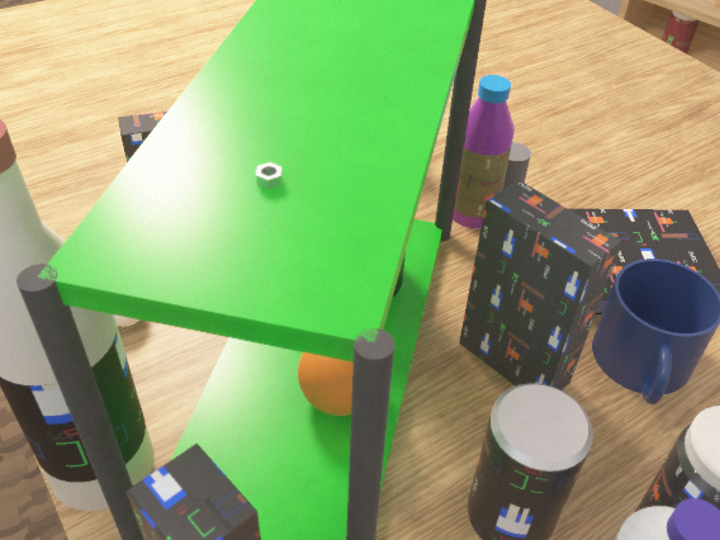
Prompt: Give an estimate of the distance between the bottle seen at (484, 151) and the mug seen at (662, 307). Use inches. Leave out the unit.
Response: 8.8

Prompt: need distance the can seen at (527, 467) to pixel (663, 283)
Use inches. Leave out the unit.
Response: 11.5

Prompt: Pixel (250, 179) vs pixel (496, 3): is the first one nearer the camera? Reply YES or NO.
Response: YES

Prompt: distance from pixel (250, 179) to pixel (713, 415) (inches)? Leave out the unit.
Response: 12.6

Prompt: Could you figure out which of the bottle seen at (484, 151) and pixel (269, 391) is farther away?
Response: bottle seen at (484, 151)

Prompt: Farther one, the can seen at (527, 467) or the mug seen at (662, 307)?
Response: mug

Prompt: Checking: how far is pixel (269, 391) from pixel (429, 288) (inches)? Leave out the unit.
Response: 7.7

